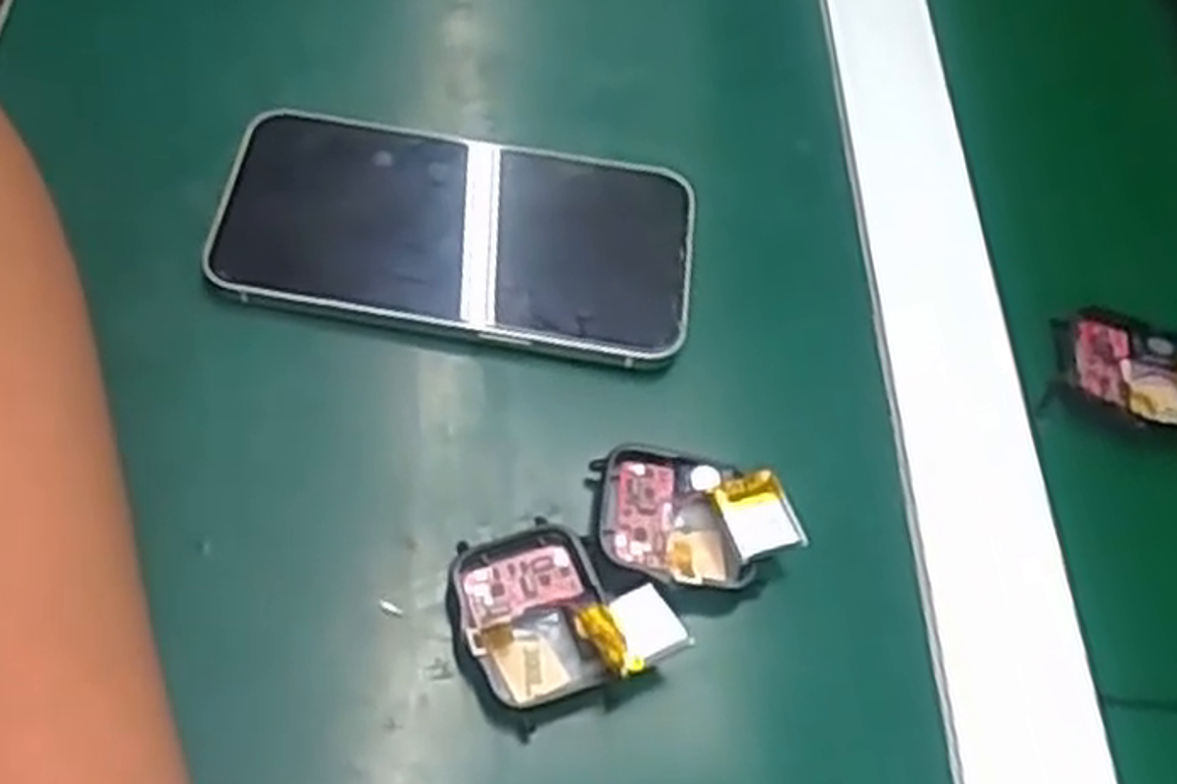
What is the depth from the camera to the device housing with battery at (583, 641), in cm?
30.5
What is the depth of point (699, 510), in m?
0.314
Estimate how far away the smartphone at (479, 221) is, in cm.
37.7
